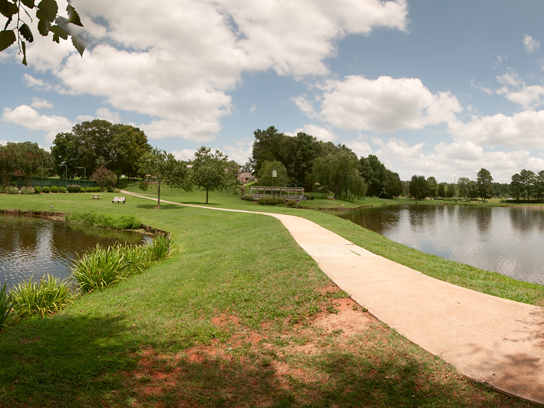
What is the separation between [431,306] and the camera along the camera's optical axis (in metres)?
5.76

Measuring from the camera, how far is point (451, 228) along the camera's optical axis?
2782cm

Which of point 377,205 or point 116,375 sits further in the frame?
point 377,205

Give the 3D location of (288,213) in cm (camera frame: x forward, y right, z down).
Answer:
(2436, 110, 66)

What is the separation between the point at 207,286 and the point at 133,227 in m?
15.9

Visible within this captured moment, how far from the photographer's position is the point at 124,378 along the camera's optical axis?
3.97 m

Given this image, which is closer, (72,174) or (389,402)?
(389,402)

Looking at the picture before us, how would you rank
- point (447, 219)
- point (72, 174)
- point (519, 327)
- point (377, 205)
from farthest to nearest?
point (72, 174)
point (377, 205)
point (447, 219)
point (519, 327)

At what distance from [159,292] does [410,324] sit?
197 inches

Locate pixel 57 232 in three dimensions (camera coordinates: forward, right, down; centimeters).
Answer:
(1974, -1204, 159)

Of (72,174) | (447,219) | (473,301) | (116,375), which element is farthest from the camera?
(72,174)

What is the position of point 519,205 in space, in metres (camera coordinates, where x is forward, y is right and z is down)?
(70.18, 47.80, 0.30)

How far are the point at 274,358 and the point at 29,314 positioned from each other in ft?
17.8

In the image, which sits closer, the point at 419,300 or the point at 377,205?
the point at 419,300

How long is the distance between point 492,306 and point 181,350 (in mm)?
4762

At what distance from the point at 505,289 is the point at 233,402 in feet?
19.1

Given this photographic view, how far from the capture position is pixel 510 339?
4475 millimetres

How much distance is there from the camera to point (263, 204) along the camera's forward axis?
42051 mm

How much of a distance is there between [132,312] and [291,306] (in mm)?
2869

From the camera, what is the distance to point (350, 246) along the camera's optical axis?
11.3 m

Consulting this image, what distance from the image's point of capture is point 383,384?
3.73 m

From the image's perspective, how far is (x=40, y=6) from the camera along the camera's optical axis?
2248 mm

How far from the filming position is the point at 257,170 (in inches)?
2845
